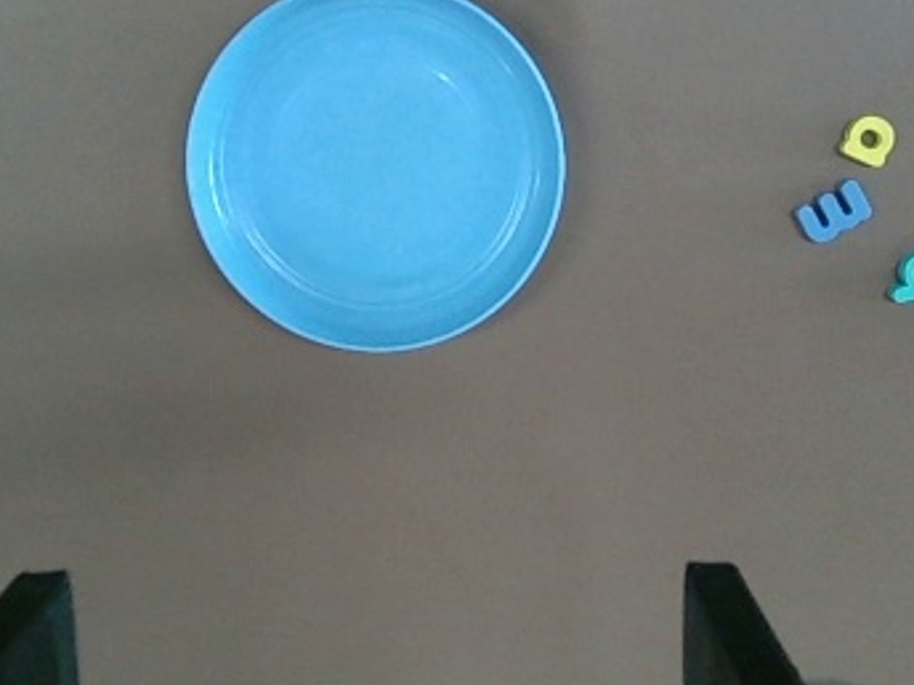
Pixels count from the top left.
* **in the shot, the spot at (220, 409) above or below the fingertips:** Above.
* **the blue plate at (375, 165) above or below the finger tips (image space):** Above.
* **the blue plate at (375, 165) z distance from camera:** 56 centimeters.
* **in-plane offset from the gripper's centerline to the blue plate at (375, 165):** Left 3 centimeters, up 4 centimeters.
